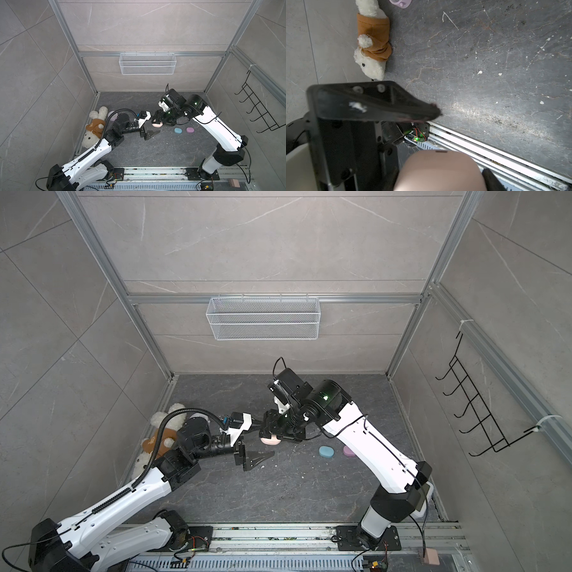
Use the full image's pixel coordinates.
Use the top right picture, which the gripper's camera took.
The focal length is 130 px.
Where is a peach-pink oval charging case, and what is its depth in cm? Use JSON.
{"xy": [441, 184], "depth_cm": 7.8}
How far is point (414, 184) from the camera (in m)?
0.08
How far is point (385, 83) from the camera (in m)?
0.12
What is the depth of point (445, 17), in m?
0.38
